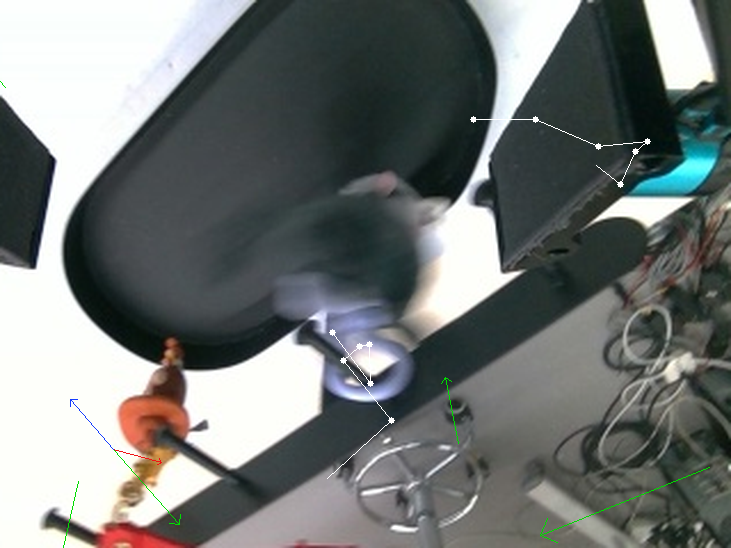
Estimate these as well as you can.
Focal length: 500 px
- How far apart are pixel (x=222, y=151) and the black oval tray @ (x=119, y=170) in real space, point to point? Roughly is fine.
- Close to 0.07 meters.
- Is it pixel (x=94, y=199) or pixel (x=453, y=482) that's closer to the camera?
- Pixel (x=94, y=199) is in front.
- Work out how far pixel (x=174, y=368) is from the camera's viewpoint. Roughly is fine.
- Around 0.27 meters.
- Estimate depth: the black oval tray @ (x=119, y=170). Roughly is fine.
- Roughly 0.30 meters.
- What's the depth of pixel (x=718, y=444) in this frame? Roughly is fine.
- Roughly 1.28 meters.
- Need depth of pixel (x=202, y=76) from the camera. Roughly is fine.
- 0.27 meters.
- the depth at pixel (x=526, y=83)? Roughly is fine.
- Roughly 0.30 meters from the viewpoint.
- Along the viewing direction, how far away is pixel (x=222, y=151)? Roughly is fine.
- Approximately 0.30 meters.
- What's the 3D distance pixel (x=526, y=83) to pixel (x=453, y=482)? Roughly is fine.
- They're about 1.24 meters apart.
